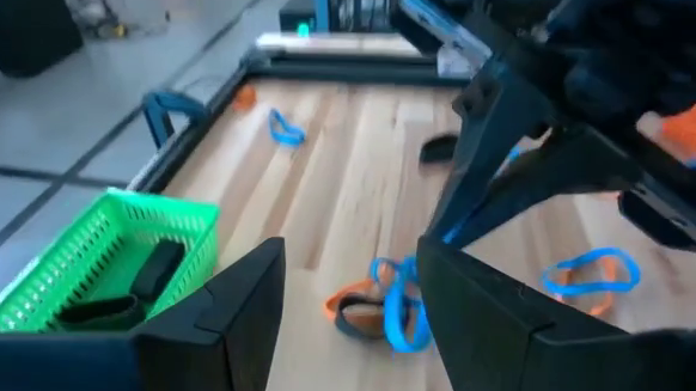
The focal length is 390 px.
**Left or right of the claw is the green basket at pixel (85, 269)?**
left

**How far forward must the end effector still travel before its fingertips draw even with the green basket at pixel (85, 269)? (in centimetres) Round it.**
17 centimetres

